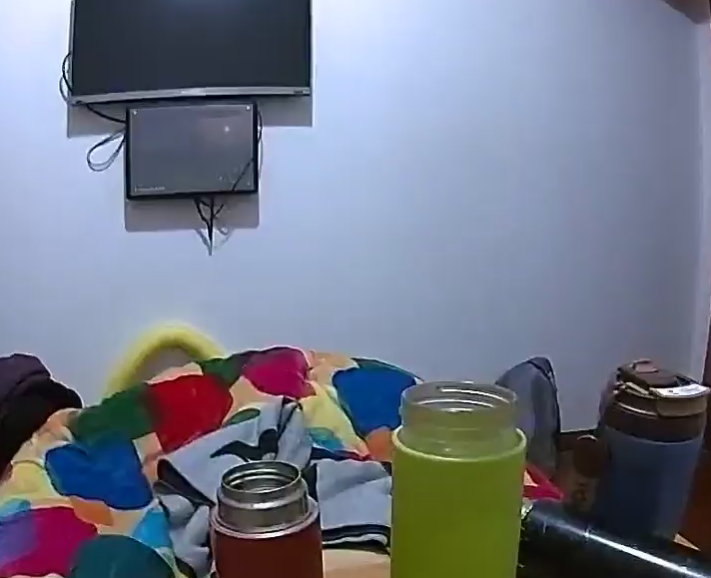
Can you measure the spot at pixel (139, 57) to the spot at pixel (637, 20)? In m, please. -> About 1.95 m.
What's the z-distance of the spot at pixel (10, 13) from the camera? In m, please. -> About 1.66 m.
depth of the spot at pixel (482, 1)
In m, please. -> About 2.06 m.
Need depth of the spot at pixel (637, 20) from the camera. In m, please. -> About 2.25 m.
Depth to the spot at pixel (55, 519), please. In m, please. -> About 0.68 m.
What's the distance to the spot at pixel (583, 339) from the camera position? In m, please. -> About 2.33 m.
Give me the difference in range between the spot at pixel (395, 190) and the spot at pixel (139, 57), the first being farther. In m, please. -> About 0.32 m.
